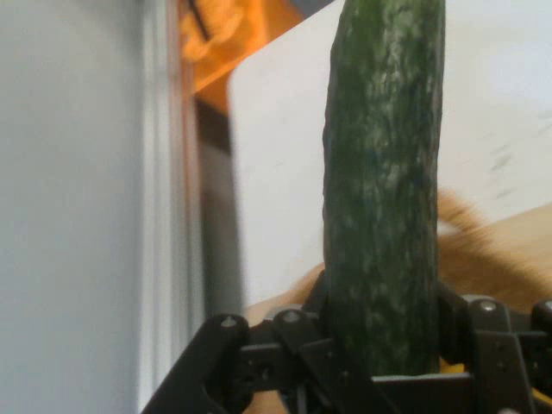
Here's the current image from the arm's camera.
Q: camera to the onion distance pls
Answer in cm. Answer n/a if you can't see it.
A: n/a
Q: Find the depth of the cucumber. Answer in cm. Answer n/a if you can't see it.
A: 13.5 cm
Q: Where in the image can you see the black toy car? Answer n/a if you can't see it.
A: n/a
